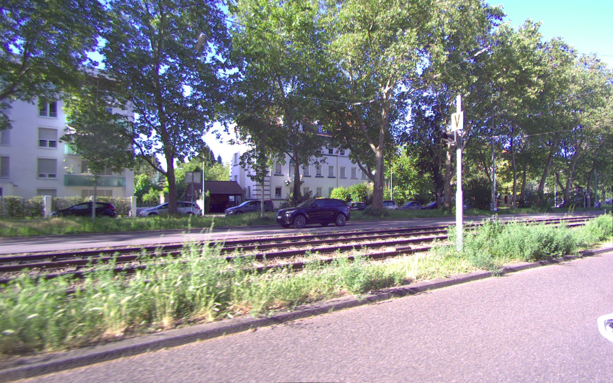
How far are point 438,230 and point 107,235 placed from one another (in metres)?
14.5

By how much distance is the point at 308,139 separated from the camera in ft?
80.2

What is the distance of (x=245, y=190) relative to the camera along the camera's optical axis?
1794 inches

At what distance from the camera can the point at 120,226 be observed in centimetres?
1598

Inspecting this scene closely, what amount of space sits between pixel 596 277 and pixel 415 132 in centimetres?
3664

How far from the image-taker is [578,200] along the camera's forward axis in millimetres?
56788

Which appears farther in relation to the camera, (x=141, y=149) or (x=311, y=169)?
(x=311, y=169)

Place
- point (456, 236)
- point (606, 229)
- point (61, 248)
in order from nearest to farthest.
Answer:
point (456, 236), point (61, 248), point (606, 229)

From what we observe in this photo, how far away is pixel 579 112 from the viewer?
36501 millimetres

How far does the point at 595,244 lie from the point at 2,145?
139ft

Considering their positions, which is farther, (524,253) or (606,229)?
(606,229)

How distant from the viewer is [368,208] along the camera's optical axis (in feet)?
84.1

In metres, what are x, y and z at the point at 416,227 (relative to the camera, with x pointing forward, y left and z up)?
(15.98, -5.45, -1.63)

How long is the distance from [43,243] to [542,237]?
14.6 meters

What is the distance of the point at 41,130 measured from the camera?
30945 mm

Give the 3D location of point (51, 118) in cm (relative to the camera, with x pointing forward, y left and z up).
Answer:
(3124, 2552, 719)

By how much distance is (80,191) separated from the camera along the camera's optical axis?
107ft

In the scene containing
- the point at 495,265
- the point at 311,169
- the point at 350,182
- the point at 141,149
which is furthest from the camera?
the point at 350,182

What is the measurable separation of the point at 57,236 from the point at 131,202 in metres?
18.5

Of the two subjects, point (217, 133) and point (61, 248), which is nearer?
point (61, 248)

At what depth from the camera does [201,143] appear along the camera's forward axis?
90.1 ft

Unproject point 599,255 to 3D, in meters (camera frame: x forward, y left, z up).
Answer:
(7.88, -7.29, -1.49)

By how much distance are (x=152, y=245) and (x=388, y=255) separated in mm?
6978
